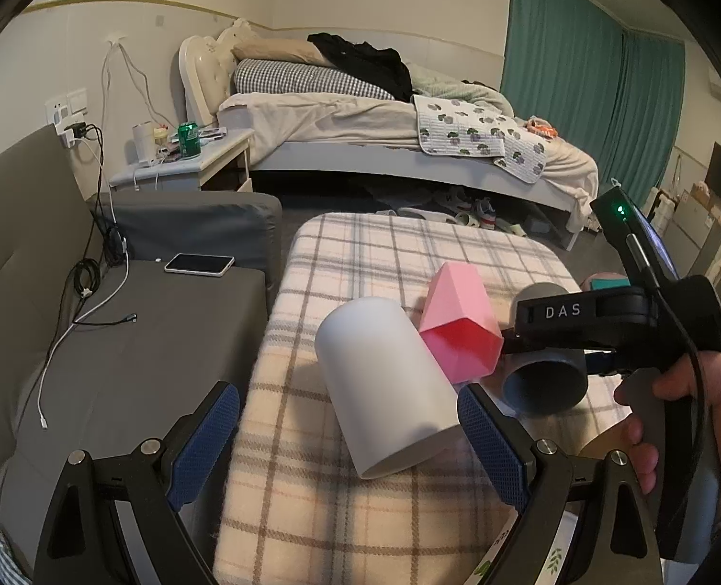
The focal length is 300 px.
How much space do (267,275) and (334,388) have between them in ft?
1.755

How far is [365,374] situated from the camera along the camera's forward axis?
0.154 meters

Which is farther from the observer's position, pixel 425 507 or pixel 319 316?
pixel 319 316

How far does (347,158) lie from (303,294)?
3.545ft

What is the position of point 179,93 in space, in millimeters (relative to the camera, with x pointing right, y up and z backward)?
(-798, 917, -915)

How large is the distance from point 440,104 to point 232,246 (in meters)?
1.136

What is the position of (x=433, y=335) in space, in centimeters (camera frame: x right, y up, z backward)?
(5.0, -2.9, -19.6)

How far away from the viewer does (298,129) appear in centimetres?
111.8

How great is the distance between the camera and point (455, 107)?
44.47 inches

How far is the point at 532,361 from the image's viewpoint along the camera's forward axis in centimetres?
17.4

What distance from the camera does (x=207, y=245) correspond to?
61.2 cm

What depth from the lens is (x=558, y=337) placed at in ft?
0.472

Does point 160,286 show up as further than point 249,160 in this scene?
No

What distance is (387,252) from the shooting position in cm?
34.7

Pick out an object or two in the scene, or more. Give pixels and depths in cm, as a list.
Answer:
- grey sofa (119, 360): 39.2 cm
- phone (199, 265): 59.5 cm
- plaid blanket (358, 274): 31.2 cm

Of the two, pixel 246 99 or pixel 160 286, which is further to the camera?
pixel 246 99

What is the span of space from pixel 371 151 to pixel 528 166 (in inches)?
29.51

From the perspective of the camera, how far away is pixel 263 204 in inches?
22.87
